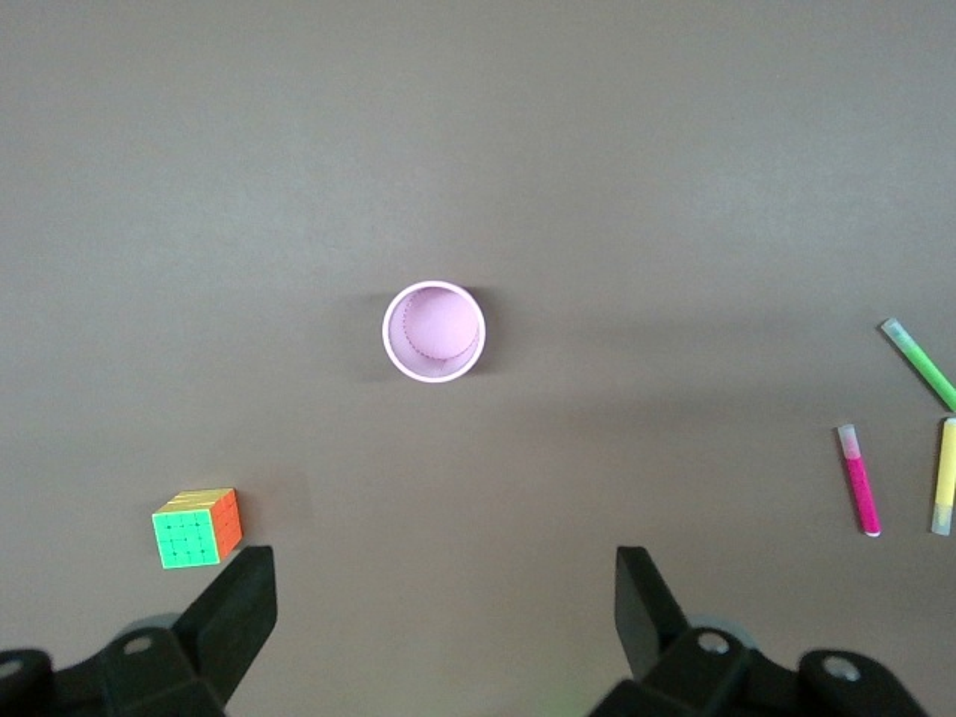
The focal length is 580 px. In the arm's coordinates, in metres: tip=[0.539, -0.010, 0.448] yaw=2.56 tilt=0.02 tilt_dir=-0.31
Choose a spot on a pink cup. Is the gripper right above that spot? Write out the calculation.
Pink cup: pixel (435, 333)
Going straight down, the gripper lands at: (481, 383)
Gap right in the image ≈ -0.046 m
Gap up in the image ≈ 0.054 m
Image right, in the arm's axes = (cos(yaw), sin(yaw)) = (cos(2.56), sin(2.56)) = (-0.836, 0.549)
Image up, in the arm's axes = (-sin(yaw), cos(yaw)) = (-0.549, -0.836)
Move = gap right × image right + gap up × image up = -0.046 × (-0.836, 0.549) + 0.054 × (-0.549, -0.836) = (0.009, -0.070) m
New position = tip + move = (0.539, -0.010) + (0.009, -0.070) = (0.548, -0.080) m
Distance to move = √(0.009² + (-0.070)²) = 0.071 m
Lined up (within 0.02 m)? 0.071 ≥ 0.02, so no
